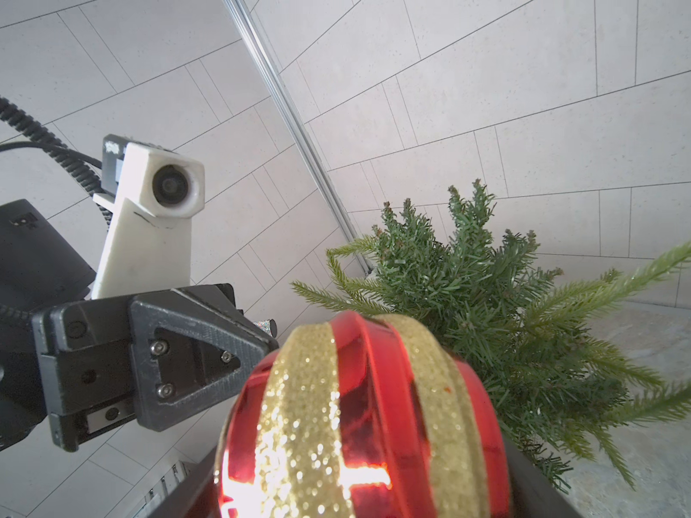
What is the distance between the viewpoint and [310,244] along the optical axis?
89.7 centimetres

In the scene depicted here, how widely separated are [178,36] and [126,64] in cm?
12.6

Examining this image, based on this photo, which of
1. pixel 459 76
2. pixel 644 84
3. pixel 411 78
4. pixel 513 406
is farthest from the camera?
pixel 411 78

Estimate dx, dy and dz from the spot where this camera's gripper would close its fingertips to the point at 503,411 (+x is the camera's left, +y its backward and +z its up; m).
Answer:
(-0.115, -0.117, -0.053)

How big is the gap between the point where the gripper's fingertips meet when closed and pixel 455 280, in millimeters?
143

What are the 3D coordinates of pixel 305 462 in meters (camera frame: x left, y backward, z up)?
(0.009, -0.066, -0.044)

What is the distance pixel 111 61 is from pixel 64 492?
0.832 meters

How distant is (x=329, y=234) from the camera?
3.054 ft

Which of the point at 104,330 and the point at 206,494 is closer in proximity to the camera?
the point at 206,494

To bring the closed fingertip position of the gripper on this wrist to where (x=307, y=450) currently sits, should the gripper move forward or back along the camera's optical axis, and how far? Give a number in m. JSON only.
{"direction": "back", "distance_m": 0.025}

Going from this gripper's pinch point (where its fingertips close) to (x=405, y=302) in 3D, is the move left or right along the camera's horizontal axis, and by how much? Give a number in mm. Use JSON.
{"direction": "right", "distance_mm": 43}

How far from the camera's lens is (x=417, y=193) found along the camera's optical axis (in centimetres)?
68.3

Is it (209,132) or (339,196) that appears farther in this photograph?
(339,196)

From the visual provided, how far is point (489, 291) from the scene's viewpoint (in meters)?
0.256

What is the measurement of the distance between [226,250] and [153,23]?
46.8cm

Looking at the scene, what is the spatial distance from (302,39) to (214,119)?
26.9cm

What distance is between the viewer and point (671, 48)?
32.6cm

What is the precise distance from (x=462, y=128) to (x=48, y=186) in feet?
2.560

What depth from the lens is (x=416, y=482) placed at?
0.062m

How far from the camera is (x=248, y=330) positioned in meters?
0.155

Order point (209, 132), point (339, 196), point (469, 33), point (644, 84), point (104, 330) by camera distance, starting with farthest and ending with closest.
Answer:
point (339, 196)
point (209, 132)
point (469, 33)
point (644, 84)
point (104, 330)

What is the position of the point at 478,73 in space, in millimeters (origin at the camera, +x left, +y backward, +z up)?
(-210, -460, 271)

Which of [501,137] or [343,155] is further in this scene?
[343,155]

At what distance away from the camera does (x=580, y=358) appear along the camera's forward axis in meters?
0.186

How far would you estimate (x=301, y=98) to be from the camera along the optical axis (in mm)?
763

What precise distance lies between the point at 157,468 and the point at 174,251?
77.2 cm

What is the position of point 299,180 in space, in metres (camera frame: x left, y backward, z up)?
(0.131, -0.864, 0.209)
